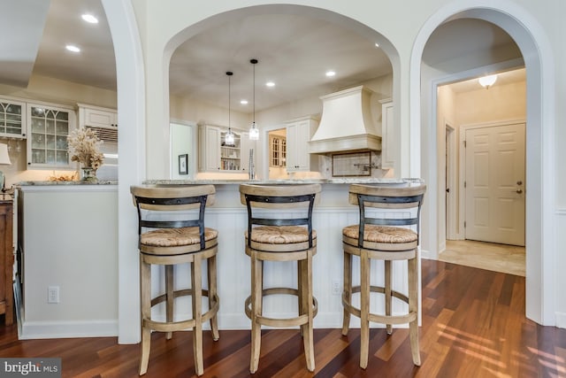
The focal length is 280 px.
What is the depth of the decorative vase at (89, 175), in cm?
211.5
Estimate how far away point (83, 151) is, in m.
2.092
